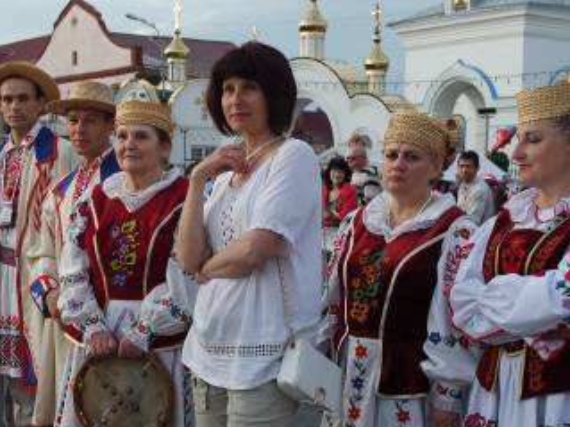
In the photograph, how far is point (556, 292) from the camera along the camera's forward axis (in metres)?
2.95

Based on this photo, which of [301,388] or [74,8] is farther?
[74,8]

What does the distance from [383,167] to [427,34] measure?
40.7 m

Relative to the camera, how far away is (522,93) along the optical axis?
3.11 meters

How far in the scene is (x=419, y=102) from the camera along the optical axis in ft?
141

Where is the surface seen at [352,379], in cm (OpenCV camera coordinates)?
(27, 65, 371)

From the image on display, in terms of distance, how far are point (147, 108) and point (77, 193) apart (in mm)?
753

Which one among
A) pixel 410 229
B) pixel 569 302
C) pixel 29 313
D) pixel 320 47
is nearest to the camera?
pixel 569 302

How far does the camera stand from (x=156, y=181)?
13.2ft

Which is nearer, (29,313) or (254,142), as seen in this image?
(254,142)

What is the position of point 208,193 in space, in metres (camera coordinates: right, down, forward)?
(-0.28, -0.07, 3.47)

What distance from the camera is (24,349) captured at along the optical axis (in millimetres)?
5144

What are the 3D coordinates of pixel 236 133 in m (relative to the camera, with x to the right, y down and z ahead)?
(-0.17, -0.29, 3.40)

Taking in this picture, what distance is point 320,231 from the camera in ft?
10.6

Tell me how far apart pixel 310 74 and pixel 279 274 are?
42.3 metres

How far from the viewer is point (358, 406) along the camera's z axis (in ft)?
12.0

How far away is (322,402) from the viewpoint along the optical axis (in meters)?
3.08

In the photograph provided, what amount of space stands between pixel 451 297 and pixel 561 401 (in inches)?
19.9

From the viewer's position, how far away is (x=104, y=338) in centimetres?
383

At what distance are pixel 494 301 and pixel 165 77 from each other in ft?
151

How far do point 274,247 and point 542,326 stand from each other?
0.87m

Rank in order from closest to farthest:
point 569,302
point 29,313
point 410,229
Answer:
point 569,302 → point 410,229 → point 29,313

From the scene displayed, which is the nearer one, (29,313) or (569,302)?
(569,302)
